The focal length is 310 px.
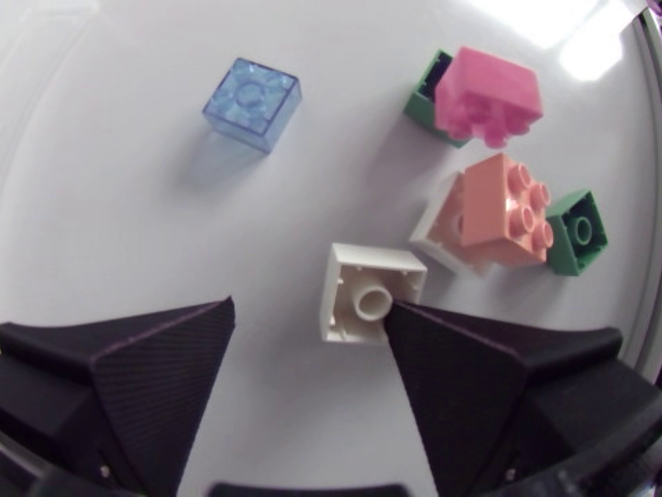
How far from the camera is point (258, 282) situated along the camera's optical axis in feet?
0.429

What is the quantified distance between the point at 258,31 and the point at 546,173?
17.3 centimetres

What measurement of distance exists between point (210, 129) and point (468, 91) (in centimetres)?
11.2

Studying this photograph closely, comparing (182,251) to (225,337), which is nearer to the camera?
(225,337)

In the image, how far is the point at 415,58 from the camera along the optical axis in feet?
0.445

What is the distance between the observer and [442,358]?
0.070m

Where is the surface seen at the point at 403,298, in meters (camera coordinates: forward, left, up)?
(0.103, -0.025, -0.017)

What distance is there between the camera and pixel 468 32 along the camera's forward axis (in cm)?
13.8

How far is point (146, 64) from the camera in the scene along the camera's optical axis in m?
0.131

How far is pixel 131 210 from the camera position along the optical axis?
0.425 ft

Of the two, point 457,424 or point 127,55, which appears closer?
point 457,424

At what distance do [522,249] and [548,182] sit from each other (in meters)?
0.078

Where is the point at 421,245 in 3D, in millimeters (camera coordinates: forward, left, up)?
(118, -35, 1)

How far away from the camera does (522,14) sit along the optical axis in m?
0.140

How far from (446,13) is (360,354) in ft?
0.630

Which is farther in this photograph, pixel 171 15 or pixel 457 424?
pixel 171 15

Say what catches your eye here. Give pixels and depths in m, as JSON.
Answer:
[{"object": "white brick", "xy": [371, 289], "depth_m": 0.098}, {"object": "translucent blue brick", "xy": [253, 101], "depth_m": 0.115}, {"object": "orange brick", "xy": [495, 214], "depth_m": 0.091}, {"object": "red brick", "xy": [486, 94], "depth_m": 0.081}, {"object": "green brick", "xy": [575, 231], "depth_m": 0.115}]

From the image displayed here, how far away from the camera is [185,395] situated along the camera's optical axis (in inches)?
2.68
